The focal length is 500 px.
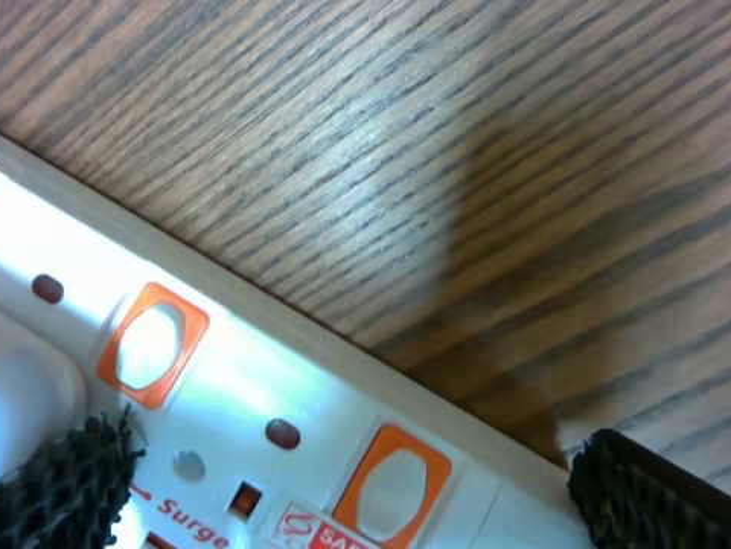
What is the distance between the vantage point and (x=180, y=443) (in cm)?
9.4

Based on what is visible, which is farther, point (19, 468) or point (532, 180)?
point (532, 180)

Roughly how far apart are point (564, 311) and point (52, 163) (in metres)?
0.121

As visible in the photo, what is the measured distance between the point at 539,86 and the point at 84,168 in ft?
0.336

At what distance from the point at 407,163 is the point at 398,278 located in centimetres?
2.4

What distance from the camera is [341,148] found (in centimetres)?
10.3

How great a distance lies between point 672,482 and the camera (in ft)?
0.234

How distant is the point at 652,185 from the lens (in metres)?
0.094

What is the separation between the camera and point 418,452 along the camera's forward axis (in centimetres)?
9.1

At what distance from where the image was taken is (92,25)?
10.8cm

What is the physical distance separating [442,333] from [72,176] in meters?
0.094

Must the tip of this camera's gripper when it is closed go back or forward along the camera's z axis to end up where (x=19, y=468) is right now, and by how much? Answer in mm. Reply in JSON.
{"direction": "back", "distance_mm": 23}

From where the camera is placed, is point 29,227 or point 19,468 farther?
point 29,227

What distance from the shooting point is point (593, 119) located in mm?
94

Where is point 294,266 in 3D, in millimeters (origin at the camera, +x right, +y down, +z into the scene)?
(-16, -2, 110)

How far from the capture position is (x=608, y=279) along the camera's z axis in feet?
0.325

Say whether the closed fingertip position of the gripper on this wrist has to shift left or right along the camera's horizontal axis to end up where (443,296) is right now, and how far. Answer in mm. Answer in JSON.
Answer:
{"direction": "right", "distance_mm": 17}

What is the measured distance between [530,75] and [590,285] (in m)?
0.043

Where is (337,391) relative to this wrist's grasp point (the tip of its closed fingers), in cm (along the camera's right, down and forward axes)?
(-0.5, -1.3, -0.3)

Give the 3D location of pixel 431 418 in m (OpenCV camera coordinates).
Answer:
(0.013, 0.028, 0.097)

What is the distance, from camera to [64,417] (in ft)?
0.283

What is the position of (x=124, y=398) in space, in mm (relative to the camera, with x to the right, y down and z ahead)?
(-46, 24, 94)

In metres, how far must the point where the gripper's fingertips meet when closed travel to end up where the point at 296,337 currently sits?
0.026

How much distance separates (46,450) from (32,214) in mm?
48
